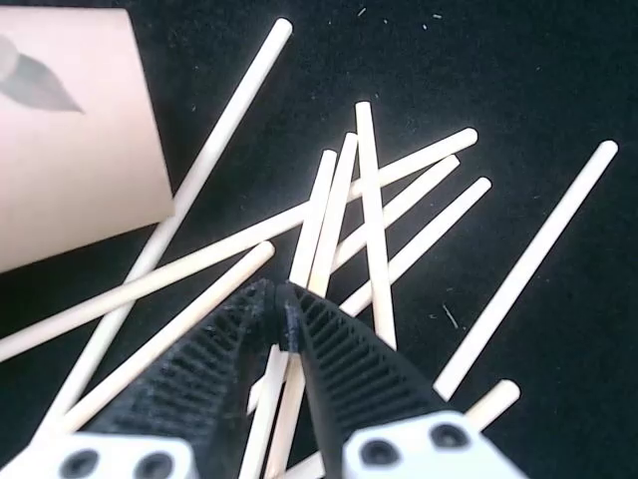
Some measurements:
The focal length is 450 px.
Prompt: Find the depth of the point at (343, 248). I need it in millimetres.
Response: 144 mm.

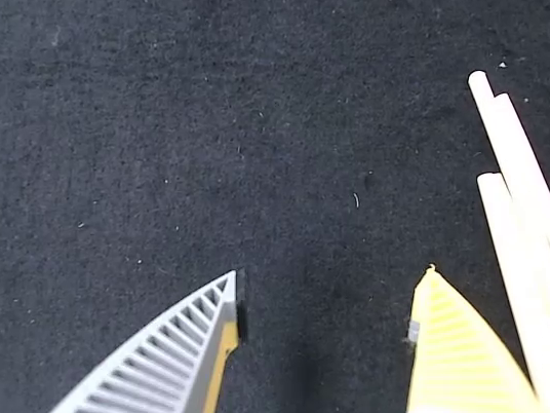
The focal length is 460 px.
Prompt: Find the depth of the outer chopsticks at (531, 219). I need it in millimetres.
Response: 149 mm.

